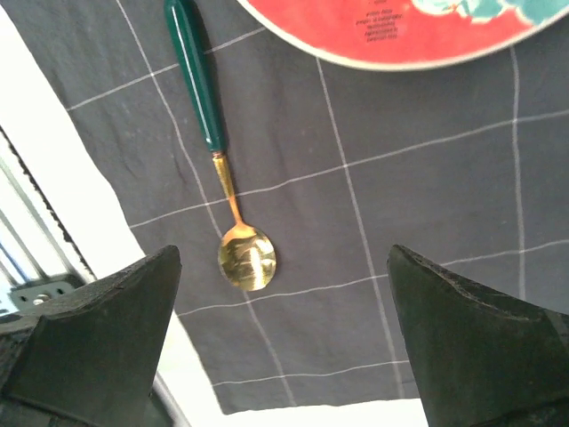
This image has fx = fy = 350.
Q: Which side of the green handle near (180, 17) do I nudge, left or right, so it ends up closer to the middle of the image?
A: Left
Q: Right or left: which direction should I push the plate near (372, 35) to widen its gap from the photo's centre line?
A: Right
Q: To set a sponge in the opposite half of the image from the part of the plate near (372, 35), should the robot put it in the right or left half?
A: Left
